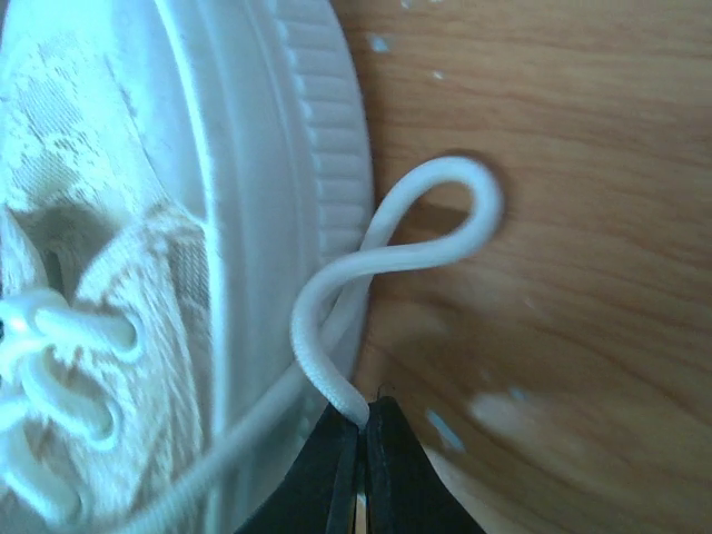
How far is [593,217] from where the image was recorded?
3.10 inches

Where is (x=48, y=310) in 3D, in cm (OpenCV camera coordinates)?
(-5.5, 0.8, 7.7)

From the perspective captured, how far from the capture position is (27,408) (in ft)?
0.260

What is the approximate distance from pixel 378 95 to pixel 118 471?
9.1 cm

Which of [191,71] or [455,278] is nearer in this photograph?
[191,71]

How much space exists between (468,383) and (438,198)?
41mm

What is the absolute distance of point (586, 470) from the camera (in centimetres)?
8.3

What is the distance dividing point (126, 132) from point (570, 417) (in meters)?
0.097

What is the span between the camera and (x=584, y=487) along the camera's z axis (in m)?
0.083

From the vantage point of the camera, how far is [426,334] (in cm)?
9.9

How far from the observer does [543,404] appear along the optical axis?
86 mm

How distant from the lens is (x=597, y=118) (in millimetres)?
77

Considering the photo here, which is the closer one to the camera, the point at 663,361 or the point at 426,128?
the point at 663,361

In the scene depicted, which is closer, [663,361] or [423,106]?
[663,361]

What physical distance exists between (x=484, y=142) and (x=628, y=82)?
2.6 cm

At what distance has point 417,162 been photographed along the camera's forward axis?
0.097 m

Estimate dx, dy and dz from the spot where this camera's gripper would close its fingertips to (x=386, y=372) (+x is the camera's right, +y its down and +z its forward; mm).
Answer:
(6, -8, 10)

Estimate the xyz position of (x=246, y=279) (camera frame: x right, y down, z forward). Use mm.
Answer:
(-19, 2, 74)

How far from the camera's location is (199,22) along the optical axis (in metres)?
0.070

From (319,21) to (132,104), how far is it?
0.040m

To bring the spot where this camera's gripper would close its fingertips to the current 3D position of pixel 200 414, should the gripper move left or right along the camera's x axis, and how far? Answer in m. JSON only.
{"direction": "left", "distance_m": 0.027}

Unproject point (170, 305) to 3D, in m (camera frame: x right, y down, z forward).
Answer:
(-0.031, 0.006, 0.072)

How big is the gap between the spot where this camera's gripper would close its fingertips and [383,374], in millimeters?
14

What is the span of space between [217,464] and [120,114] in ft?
0.204
